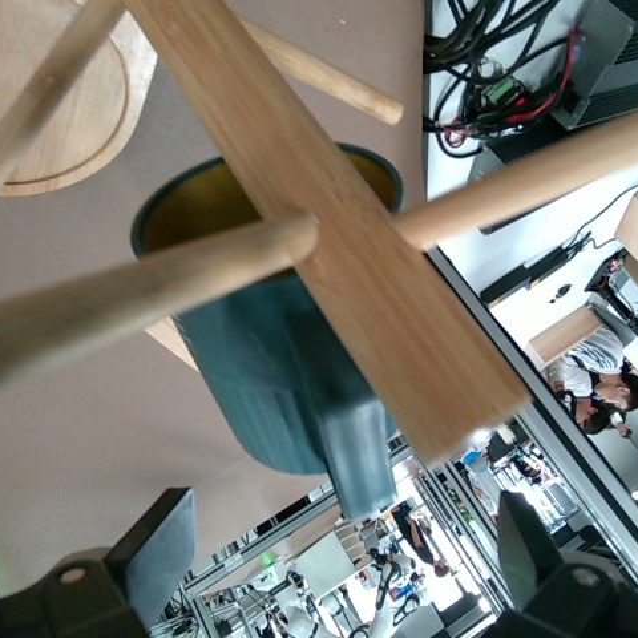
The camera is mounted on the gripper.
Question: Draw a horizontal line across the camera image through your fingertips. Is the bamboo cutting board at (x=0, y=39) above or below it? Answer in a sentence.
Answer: The bamboo cutting board at (x=0, y=39) appears above the fingertips in the camera image.

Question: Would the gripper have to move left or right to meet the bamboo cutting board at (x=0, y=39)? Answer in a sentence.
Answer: With the gripper as reference, the bamboo cutting board at (x=0, y=39) sits to the left.

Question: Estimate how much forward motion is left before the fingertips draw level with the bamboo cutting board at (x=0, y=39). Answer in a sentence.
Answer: Along the tool axis, the bamboo cutting board at (x=0, y=39) sits beyond the tool tip by 10.1 cm.

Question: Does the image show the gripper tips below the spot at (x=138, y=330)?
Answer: Yes.

